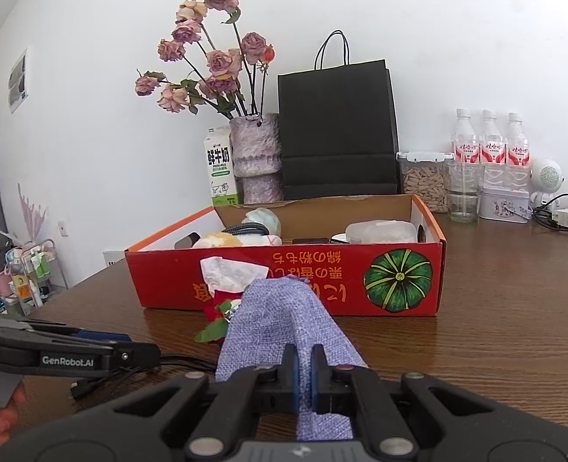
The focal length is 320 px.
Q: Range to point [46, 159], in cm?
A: Estimated at 138.4 cm.
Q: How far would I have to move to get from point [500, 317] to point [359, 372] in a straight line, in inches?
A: 9.2 in or so.
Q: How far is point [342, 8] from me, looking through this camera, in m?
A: About 0.667 m.
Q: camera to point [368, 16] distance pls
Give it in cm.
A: That's 64.9 cm.
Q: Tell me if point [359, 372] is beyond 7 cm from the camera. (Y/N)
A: Y
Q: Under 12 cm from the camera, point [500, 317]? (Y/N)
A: N
